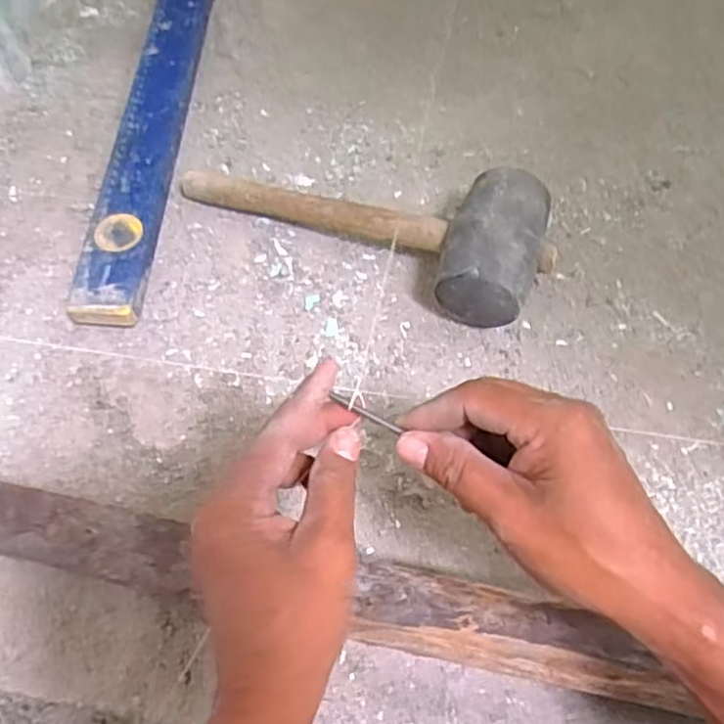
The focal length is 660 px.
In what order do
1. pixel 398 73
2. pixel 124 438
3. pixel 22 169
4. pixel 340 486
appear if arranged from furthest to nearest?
1. pixel 398 73
2. pixel 22 169
3. pixel 124 438
4. pixel 340 486

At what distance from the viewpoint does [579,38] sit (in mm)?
672

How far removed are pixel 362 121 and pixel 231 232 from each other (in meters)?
0.17

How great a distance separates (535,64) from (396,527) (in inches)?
18.84

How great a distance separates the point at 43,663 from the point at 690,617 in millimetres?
368

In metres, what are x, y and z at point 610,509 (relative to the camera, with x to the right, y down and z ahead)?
(0.106, 0.063, 0.285)

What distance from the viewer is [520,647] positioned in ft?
1.25

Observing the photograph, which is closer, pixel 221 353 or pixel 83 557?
pixel 83 557

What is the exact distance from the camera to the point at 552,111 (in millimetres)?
625

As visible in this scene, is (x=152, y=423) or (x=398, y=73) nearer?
(x=152, y=423)

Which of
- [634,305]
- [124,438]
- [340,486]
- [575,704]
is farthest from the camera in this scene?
[634,305]

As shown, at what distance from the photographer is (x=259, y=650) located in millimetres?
283

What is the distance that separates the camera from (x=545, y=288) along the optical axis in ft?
1.76

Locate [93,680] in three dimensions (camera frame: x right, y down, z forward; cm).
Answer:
(-16.5, 19.6, 40.8)

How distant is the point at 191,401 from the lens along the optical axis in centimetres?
49.0

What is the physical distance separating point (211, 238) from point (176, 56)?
21.0 cm

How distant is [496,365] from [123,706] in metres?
0.34

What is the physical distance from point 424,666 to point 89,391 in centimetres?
30.5

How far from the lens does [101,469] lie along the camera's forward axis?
46.9cm

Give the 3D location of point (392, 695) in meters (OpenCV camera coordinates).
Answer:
(0.019, 0.203, 0.404)

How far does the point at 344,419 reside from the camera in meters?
0.35

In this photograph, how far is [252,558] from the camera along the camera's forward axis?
29.5 centimetres

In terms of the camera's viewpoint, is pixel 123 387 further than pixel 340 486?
Yes
